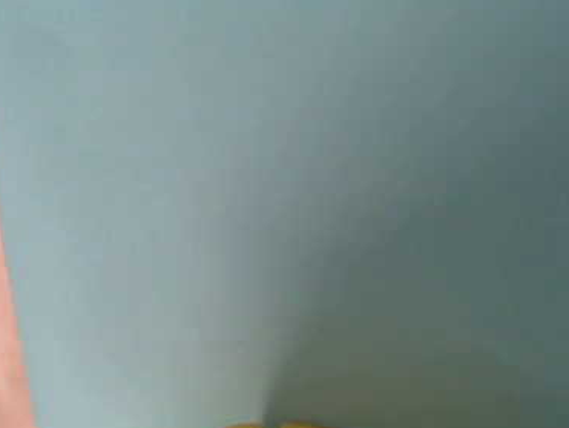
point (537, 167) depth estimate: 6.5 cm
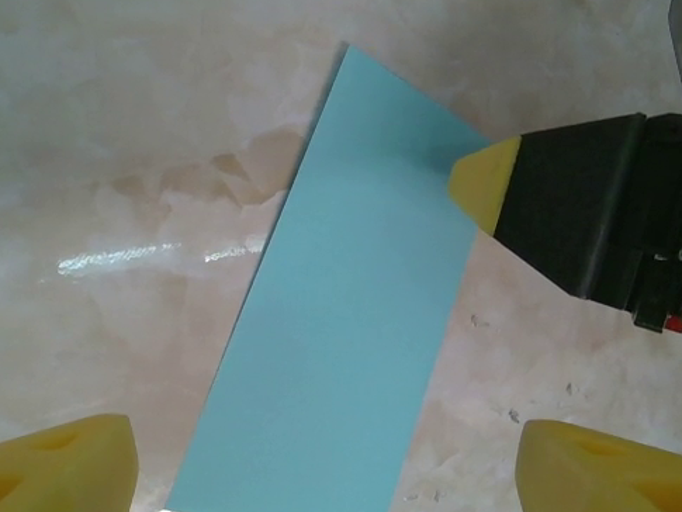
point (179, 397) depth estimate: 19.5 cm
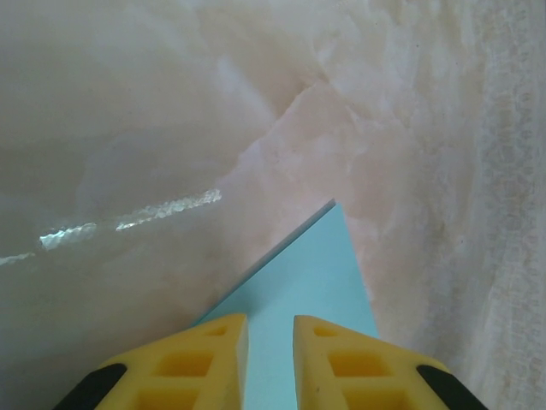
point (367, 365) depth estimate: 7.1 cm
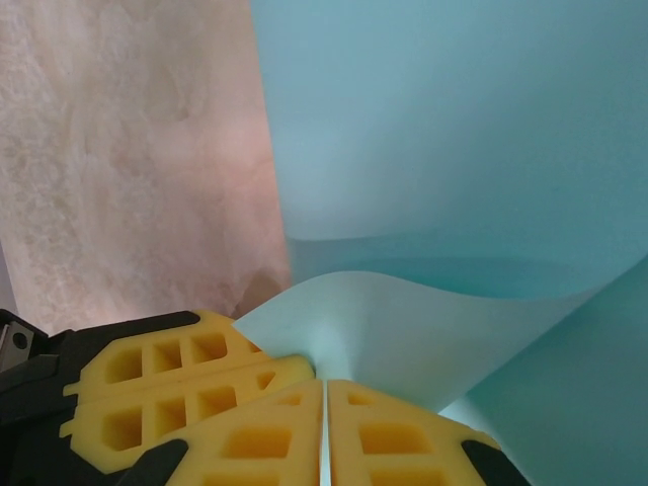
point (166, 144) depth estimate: 16.4 cm
